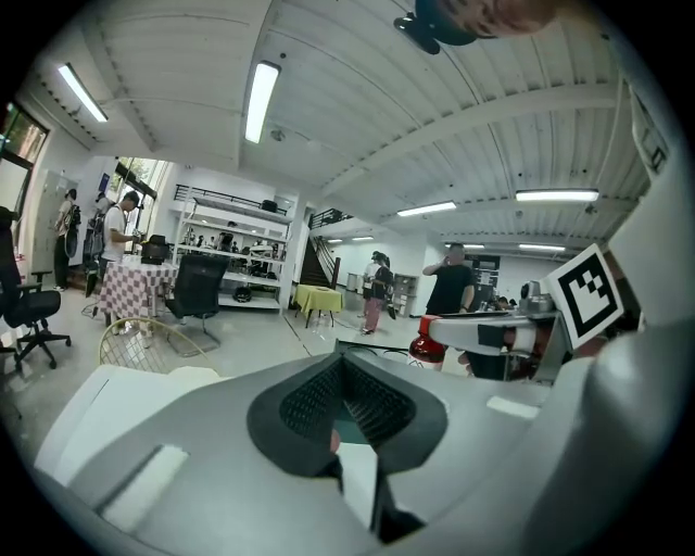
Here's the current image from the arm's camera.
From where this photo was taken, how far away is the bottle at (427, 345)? 6 in.
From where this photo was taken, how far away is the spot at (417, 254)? 190 in.
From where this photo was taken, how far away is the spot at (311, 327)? 110 in.
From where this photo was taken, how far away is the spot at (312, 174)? 121 in.
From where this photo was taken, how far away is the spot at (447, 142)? 62 in.
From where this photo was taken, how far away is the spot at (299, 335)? 94 in.
